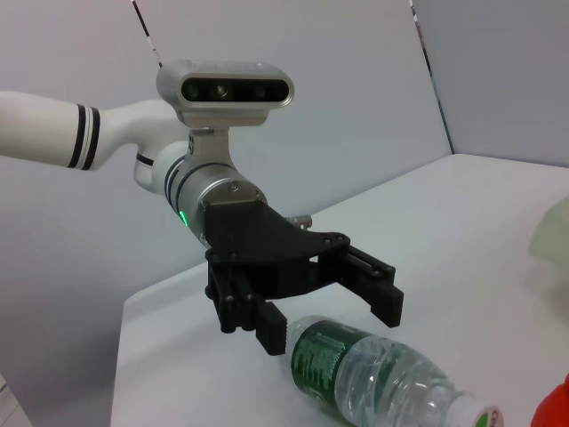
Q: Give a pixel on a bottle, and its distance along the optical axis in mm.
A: 381,382, 329 mm
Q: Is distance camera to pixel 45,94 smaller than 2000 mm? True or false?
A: True.
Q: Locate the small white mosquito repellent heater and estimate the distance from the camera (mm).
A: No small white mosquito repellent heater visible.
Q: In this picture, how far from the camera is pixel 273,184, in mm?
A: 879
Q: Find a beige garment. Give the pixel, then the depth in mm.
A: Beige garment not found.
